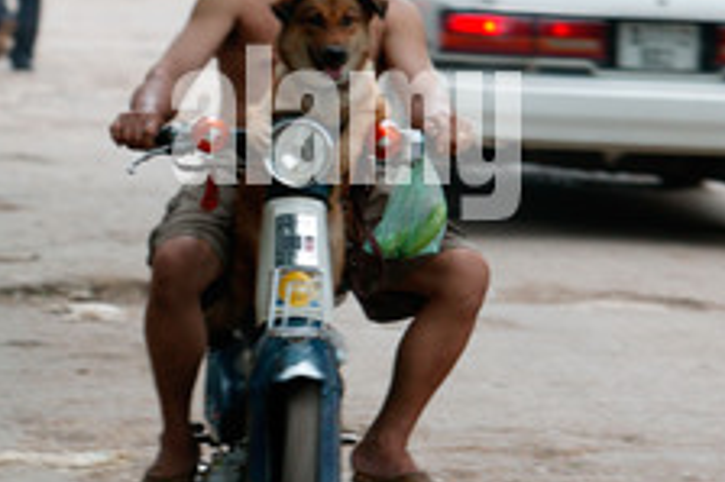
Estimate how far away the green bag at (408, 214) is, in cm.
569.5
